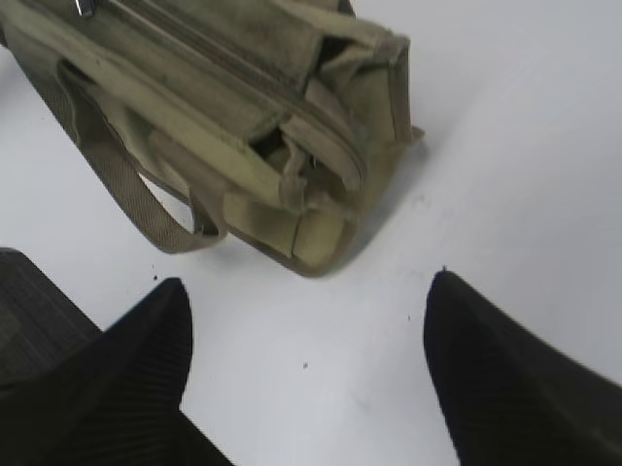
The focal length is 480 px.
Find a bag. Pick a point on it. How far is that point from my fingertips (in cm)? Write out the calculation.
Where the fingertips would meet: pixel (308, 315), depth ≈ 12.1 cm
Bag: pixel (244, 97), depth ≈ 26.2 cm
Forward = object depth − fingertip depth = 26.2 − 12.1 = 14.1 cm
Right of the fingertips ≈ -3.7 cm
Down from the fingertips ≈ -9.0 cm
Distance = √(forward² + right² + down²) = √(14.1² + (-3.7)² + (-9.0)²) = 17.1 cm
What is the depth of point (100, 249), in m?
0.45
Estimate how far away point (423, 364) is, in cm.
36.2
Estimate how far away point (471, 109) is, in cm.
43.2
